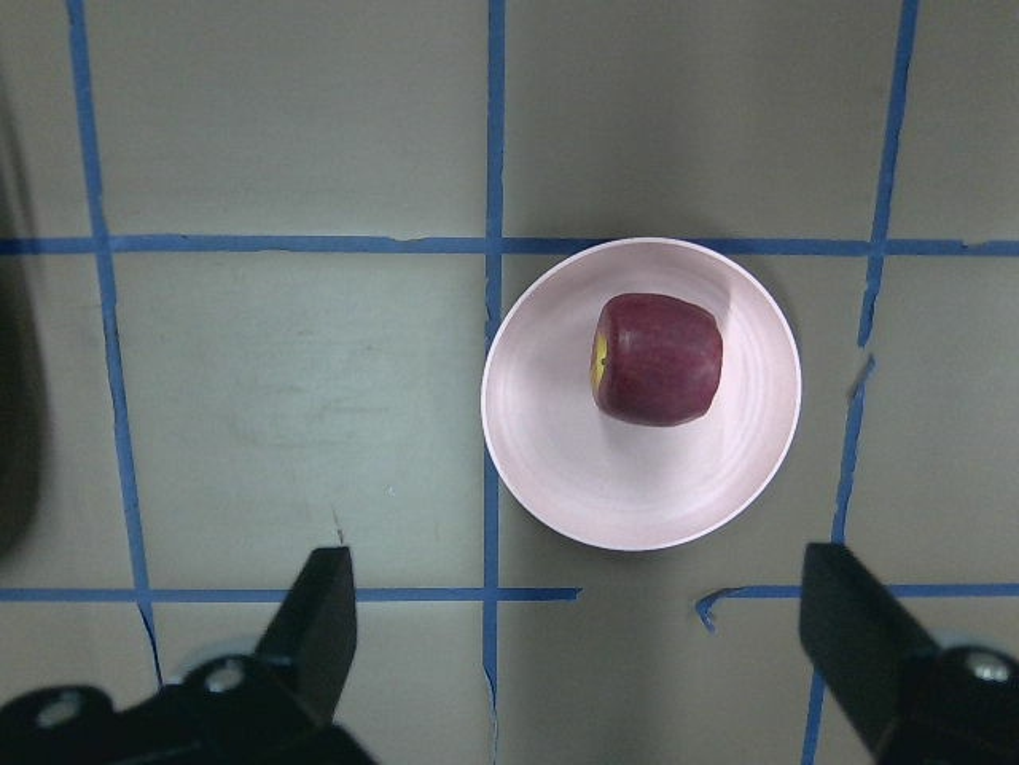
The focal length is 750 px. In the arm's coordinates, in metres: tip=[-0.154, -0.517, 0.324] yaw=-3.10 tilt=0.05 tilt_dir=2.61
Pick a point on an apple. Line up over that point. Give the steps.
Apple: pixel (656, 351)
Where the gripper would land: (531, 326)
Gap right in the picture ~ 0.065 m
Gap up in the picture ~ -0.004 m
Picture right, in the arm's axes = (cos(yaw), sin(yaw)) = (cos(-3.10), sin(-3.10)) = (-0.999, -0.042)
Picture up, in the arm's axes = (-sin(yaw), cos(yaw)) = (0.042, -0.999)
Move = gap right * picture right + gap up * picture up = 0.065 * (-0.999, -0.042) + (-0.004) * (0.042, -0.999) = (-0.065, 0.001) m
Goal = tip + move = (-0.154, -0.517) + (-0.065, 0.001) = (-0.219, -0.516) m
Distance to move = sqrt((-0.065)**2 + 0.001**2) = 0.065 m
Lined up before the move (within 0.02 m)? 0.065 >= 0.02, so no
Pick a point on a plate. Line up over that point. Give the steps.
Plate: pixel (616, 485)
Where the gripper would land: (531, 326)
Gap right in the picture ~ 0.055 m
Gap up in the picture ~ -0.109 m
Picture right, in the arm's axes = (cos(yaw), sin(yaw)) = (cos(-3.10), sin(-3.10)) = (-0.999, -0.042)
Picture up, in the arm's axes = (-sin(yaw), cos(yaw)) = (0.042, -0.999)
Move = gap right * picture right + gap up * picture up = 0.055 * (-0.999, -0.042) + (-0.109) * (0.042, -0.999) = (-0.060, 0.107) m
Goal = tip + move = (-0.154, -0.517) + (-0.060, 0.107) = (-0.214, -0.410) m
Distance to move = sqrt((-0.060)**2 + 0.107**2) = 0.123 m
Lined up before the move (within 0.02 m)? 0.123 >= 0.02, so no
